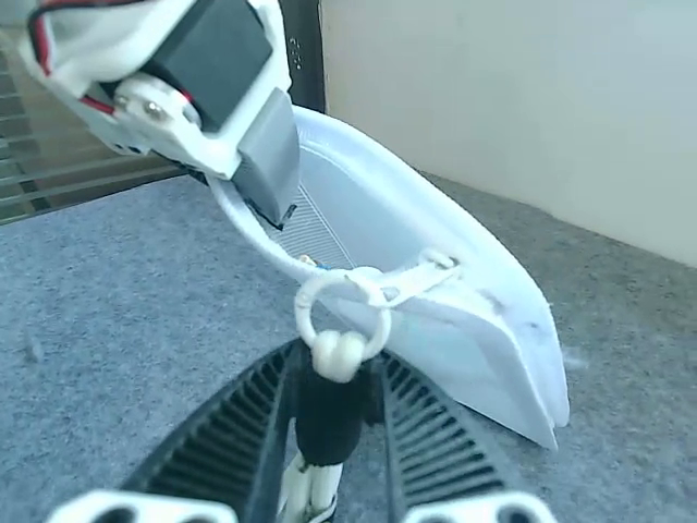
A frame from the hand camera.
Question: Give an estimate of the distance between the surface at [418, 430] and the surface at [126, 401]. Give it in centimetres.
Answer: I'd say 25.4 centimetres.

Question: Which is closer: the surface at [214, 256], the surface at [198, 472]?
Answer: The surface at [198, 472] is nearer.

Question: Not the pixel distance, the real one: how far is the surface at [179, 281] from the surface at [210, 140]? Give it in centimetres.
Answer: ~29.9 centimetres

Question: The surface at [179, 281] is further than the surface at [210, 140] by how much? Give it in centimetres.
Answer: Estimated 27.4 centimetres.

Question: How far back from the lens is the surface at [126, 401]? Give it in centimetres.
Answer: Looks like 29.3 centimetres.

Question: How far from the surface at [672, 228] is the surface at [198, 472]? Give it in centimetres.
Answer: It comes to 46.1 centimetres.

